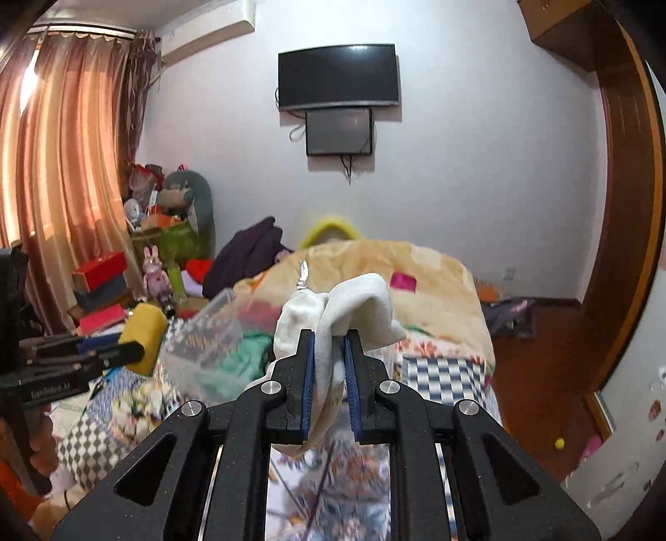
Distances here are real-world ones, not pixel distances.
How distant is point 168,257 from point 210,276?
2.523 feet

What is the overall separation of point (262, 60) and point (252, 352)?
1.862m

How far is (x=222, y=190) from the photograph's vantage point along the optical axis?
66.86 inches

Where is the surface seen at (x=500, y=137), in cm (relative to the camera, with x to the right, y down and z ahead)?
(110.2, -87.7, 116.6)

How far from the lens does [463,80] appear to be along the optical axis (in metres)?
1.073

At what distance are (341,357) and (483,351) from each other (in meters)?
0.559

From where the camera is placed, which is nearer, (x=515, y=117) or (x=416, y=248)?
(x=416, y=248)

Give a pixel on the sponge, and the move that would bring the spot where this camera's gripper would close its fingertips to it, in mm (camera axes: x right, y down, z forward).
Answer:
(143, 337), offset (-154, 15, 44)

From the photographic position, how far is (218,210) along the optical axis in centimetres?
176.8

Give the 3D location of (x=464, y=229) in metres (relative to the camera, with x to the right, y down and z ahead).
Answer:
(0.897, -0.300, 1.478)

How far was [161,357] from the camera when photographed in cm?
24.3

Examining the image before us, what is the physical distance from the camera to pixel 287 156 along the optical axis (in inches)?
60.10

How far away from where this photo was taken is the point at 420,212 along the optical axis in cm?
150.1

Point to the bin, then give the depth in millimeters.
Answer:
(204,346), 321 millimeters

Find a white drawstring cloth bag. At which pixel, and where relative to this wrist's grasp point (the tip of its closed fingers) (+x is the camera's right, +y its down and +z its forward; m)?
(333,308), offset (0.002, -0.022, -0.015)

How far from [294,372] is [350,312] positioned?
0.124 ft

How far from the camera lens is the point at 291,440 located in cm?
6.5

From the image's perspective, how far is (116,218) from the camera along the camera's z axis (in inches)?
53.35

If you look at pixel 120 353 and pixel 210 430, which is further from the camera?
pixel 120 353

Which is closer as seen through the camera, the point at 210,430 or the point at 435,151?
the point at 210,430
